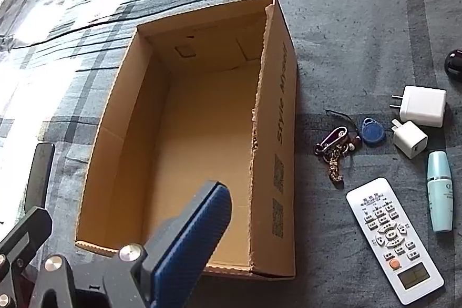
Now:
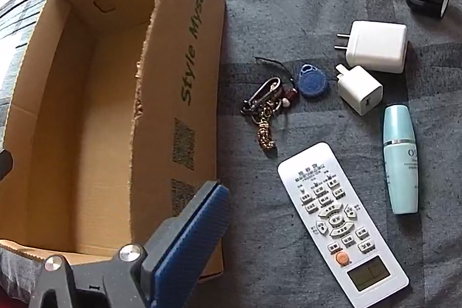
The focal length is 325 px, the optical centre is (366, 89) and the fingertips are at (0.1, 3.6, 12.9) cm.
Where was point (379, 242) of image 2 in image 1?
[423, 251]
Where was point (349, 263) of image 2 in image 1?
[399, 267]
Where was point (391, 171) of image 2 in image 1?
[433, 199]
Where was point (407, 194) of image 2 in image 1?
[444, 216]
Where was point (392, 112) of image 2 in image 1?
[434, 156]
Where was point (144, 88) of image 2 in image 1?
[258, 129]
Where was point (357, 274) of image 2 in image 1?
[404, 276]
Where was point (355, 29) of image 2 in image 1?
[407, 93]
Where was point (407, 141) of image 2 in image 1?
[445, 177]
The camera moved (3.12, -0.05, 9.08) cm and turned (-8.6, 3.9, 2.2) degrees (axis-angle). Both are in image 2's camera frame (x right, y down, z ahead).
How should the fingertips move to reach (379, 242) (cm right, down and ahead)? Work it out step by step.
Same point in image 1: (423, 251)
Lens distortion: too large to triangulate
Depth ≈ 22.6 cm
Right of the camera ≈ 1.0 cm
Down from the camera ≈ 11.5 cm
From the fingertips = (right, down, depth) − fingertips = (1.0, 11.5, 22.6) − (0.1, 3.6, 12.9) = (0.9, 7.9, 9.7) cm
Between the fingers? no
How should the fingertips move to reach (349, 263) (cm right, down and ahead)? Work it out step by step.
Same point in image 1: (399, 267)
Lens distortion: too large to triangulate
Depth ≈ 21.8 cm
Right of the camera ≈ -1.3 cm
Down from the camera ≈ 13.1 cm
From the fingertips = (right, down, depth) − fingertips = (-1.3, 13.1, 21.8) − (0.1, 3.6, 12.9) = (-1.4, 9.5, 8.9) cm
Between the fingers? no
